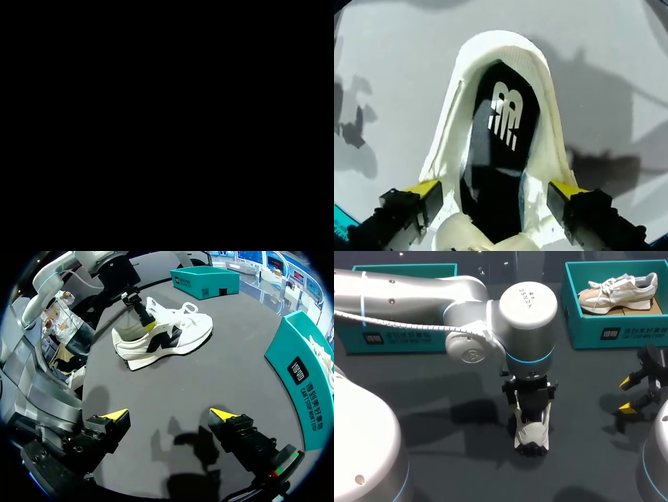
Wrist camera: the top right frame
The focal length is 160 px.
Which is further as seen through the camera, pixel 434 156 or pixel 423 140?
pixel 423 140

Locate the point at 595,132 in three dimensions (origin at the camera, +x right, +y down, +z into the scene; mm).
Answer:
(121, 9, 181)

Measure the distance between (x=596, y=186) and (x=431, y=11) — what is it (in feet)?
1.149

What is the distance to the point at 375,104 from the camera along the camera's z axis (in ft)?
0.658

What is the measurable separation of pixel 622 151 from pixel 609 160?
0.086ft

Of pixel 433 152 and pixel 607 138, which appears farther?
pixel 607 138

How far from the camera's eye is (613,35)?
16.1cm

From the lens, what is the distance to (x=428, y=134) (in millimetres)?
198

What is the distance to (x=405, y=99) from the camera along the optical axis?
195 mm

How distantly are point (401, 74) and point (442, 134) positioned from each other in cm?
15.1

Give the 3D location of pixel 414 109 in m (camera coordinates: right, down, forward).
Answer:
(-0.117, -0.022, 0.196)

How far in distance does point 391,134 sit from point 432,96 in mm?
95

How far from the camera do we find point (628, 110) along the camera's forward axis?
17.3 centimetres

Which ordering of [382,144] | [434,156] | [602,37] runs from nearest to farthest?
1. [434,156]
2. [602,37]
3. [382,144]

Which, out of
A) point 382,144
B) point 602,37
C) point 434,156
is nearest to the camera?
point 434,156

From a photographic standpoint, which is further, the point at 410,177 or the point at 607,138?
the point at 410,177

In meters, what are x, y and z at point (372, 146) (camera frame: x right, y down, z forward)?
(-0.222, 0.037, 0.210)

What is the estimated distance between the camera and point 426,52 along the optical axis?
0.185 metres

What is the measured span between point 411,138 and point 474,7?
0.201 m

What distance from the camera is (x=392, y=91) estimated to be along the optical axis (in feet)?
0.641

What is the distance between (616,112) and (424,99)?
0.843 feet

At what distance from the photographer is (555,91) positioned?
0.179 metres

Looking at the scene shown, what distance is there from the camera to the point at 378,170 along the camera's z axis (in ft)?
0.706
